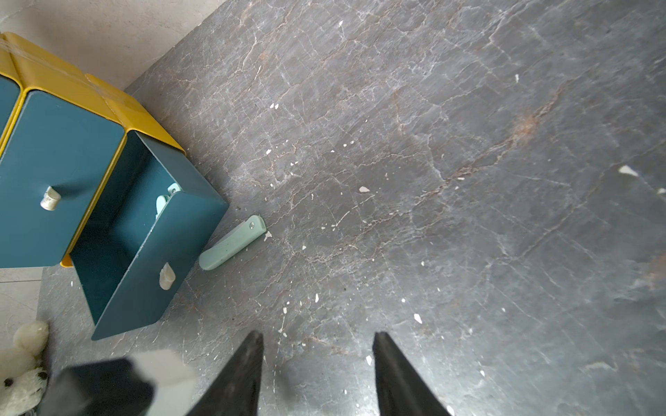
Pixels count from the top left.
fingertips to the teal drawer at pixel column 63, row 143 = 31 cm
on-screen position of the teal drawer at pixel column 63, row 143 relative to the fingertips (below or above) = above
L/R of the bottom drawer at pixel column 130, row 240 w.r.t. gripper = left
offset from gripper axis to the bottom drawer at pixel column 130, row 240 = left 29 cm; down 11 cm
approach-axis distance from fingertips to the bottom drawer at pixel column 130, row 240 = 23 cm
